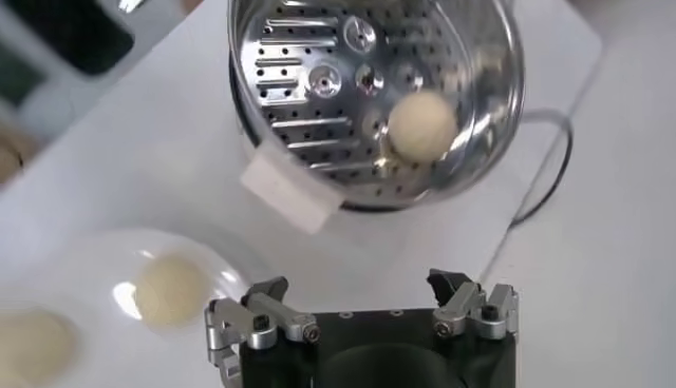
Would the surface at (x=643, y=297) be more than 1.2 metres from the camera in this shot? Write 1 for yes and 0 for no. 0
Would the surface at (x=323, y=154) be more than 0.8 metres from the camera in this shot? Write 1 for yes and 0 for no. 0
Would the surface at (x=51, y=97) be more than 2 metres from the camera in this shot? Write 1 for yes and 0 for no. 0
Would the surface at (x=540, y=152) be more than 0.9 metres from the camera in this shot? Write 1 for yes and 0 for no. 0
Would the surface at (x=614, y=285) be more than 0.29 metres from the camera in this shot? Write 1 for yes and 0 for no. 1
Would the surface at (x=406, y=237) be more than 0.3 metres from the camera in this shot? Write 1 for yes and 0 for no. 1
